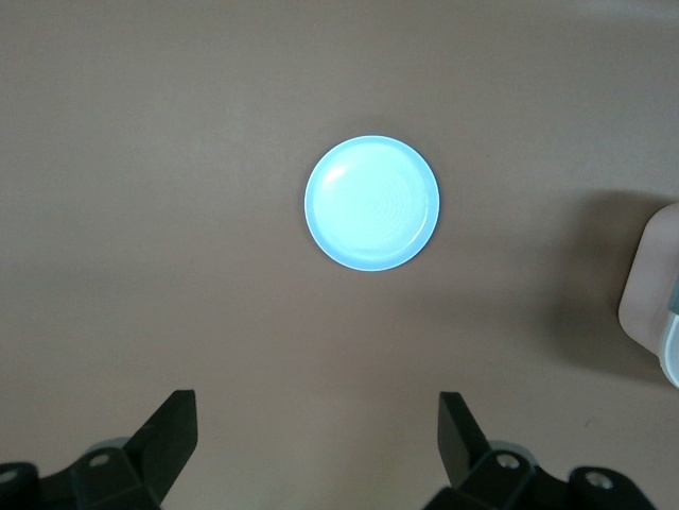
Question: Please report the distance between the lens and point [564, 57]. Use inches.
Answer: 21.0 in

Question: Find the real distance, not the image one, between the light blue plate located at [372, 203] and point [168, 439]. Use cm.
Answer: 48.0 cm

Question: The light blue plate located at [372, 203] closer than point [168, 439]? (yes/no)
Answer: no

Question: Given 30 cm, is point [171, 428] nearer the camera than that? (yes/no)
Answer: yes

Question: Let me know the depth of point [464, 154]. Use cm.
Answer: 56.3 cm

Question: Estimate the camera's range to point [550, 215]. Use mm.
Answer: 567 mm

